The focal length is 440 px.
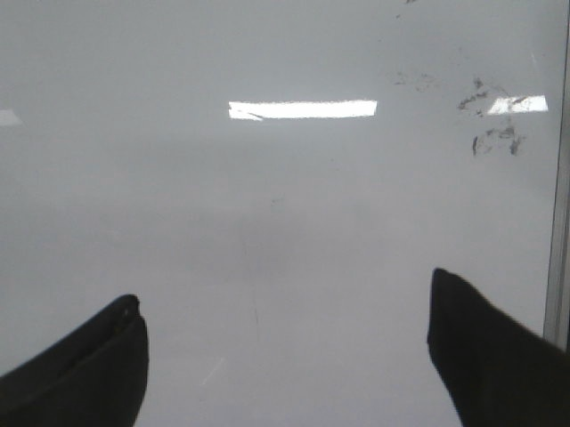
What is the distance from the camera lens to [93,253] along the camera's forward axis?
0.345m

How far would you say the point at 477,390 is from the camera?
9.4 centimetres

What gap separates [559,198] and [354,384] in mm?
222

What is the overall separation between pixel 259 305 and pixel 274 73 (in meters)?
0.183

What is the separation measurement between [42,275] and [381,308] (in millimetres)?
270

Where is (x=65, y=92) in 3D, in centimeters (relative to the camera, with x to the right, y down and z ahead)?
(-15.9, -8.1, 32.6)

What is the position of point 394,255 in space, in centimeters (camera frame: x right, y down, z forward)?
(9.0, 4.2, 35.2)

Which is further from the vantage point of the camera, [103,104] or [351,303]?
[351,303]

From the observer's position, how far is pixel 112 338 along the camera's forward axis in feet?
0.313

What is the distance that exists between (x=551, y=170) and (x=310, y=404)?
0.271m

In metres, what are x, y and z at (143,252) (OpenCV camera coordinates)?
(-0.109, 0.038, 0.346)

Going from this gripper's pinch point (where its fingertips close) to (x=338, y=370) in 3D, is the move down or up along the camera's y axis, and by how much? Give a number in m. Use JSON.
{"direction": "down", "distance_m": 0.106}

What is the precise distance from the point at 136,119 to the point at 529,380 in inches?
12.24

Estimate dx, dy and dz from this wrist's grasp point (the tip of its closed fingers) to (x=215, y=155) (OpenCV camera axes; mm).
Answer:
(-54, -69, 220)

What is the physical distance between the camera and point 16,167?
0.333 metres

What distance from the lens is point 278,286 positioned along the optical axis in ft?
1.158

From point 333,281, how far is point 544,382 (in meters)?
0.284

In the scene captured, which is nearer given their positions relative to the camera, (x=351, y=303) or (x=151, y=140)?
(x=151, y=140)

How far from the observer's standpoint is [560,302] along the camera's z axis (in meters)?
0.357

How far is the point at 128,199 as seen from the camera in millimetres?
339

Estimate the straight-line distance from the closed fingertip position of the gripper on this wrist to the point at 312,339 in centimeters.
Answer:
25.7

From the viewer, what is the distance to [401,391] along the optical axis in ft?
1.209

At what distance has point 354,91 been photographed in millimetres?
334

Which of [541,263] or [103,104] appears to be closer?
[103,104]

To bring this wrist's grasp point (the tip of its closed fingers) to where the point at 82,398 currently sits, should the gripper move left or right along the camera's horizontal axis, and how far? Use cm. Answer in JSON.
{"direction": "left", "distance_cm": 4.1}
